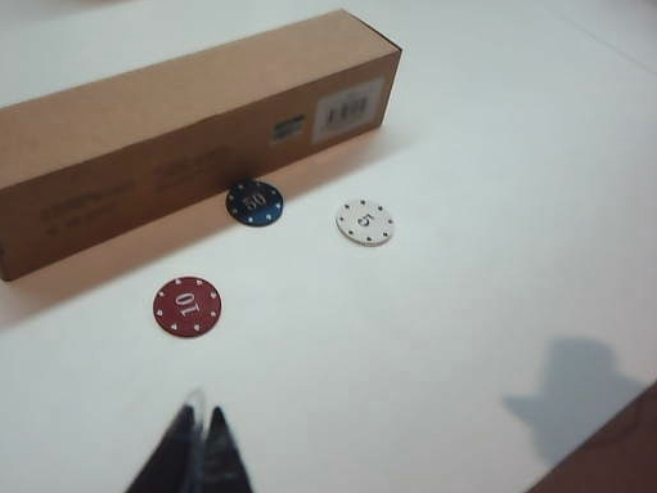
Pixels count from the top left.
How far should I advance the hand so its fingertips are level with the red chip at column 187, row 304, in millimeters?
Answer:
About 196 mm, forward only.
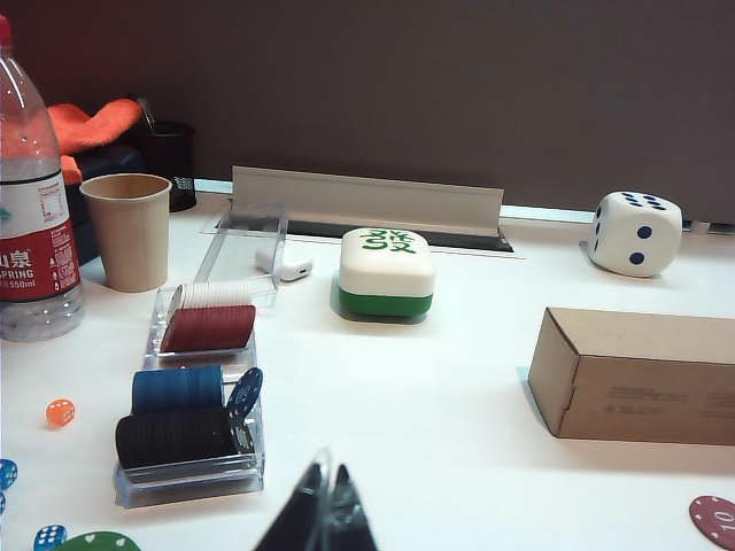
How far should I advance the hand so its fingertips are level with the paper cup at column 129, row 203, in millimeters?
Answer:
About 347 mm, forward only.
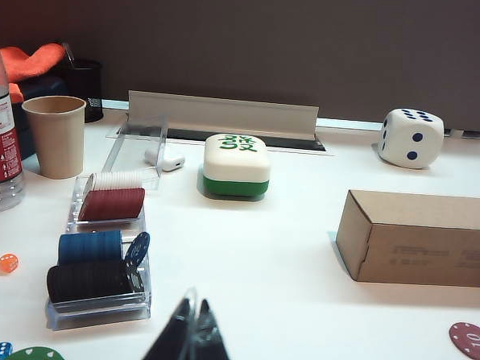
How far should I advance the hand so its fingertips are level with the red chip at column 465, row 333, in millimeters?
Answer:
About 139 mm, forward only.
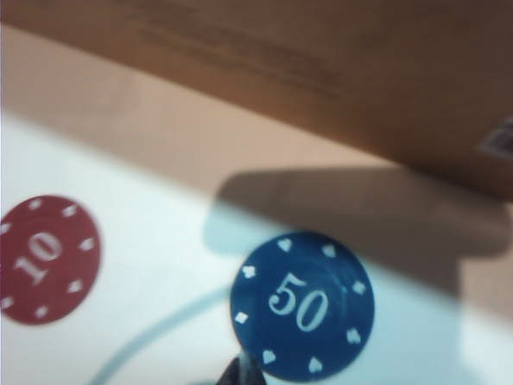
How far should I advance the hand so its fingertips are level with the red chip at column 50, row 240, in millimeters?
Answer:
About 34 mm, forward only.
